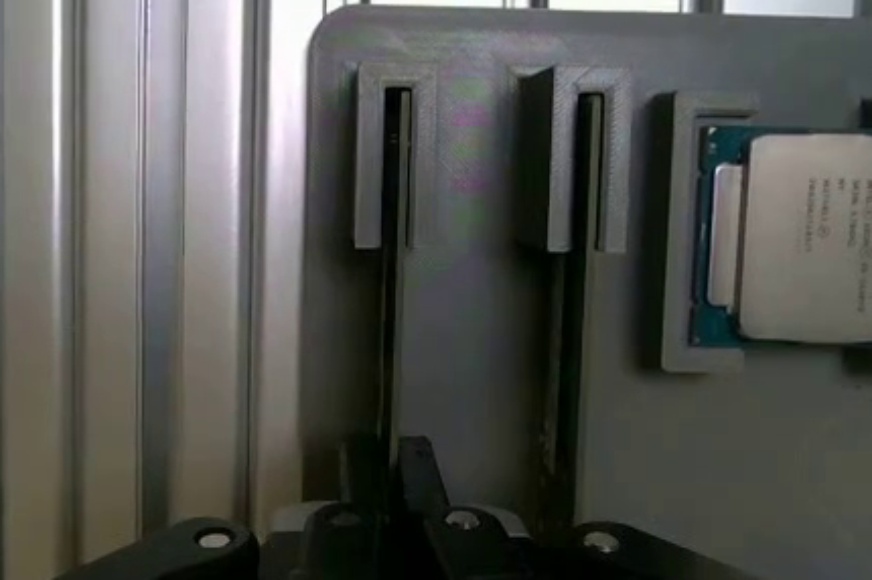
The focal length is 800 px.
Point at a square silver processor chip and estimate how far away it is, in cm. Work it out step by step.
Location: (834, 222)
Edge pixels: (828, 341), (840, 134)
Size in the image = √((840 - 828)² + (341 - 134)²) = 207 px
Actual size ≈ 4.2 cm
Distance = focal length × actual size / size in the image = 800 × 4.2 / 207 = 16.2 cm
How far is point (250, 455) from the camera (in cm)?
18.2
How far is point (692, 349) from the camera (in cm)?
16.4
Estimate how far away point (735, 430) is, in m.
0.17
